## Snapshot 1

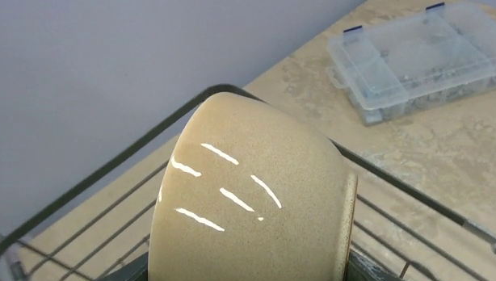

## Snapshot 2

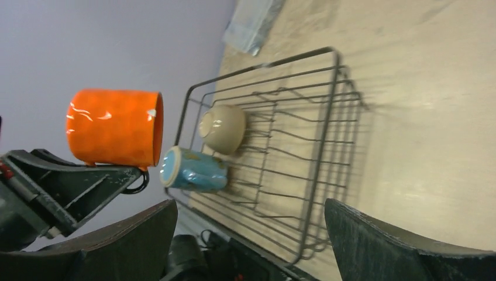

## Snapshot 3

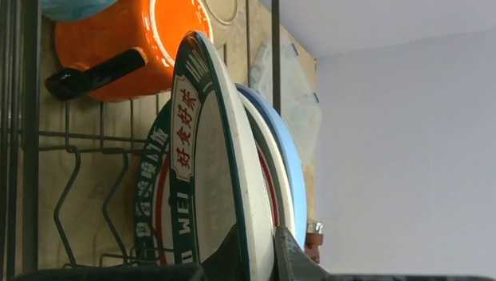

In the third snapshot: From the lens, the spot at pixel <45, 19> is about 0.28 m away.
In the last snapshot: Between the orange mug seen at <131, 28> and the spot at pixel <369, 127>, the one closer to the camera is the orange mug seen at <131, 28>.
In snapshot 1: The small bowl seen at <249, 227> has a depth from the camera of 0.10 m.
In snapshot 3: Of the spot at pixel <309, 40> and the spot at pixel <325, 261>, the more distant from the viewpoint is the spot at pixel <309, 40>.
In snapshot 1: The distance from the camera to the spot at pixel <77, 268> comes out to 0.37 m.
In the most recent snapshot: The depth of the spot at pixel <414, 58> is 0.72 m.
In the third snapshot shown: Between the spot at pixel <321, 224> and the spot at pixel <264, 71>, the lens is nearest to the spot at pixel <264, 71>.
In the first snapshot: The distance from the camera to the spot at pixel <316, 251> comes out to 0.11 m.
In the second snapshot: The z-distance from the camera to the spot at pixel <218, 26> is 0.76 m.
